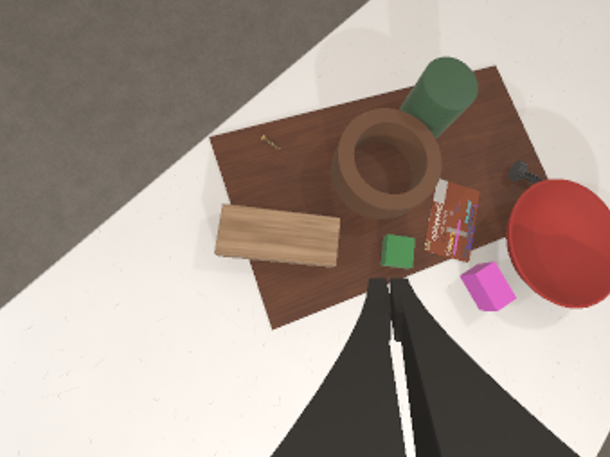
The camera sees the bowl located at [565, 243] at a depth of 41.1 centimetres.
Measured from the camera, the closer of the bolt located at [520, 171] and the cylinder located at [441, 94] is the cylinder.
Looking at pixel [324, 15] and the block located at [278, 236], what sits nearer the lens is the block located at [278, 236].
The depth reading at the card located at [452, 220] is 41.1 centimetres.
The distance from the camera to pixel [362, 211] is 39.0 centimetres.
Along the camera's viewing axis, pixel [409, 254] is 38.3 centimetres out.
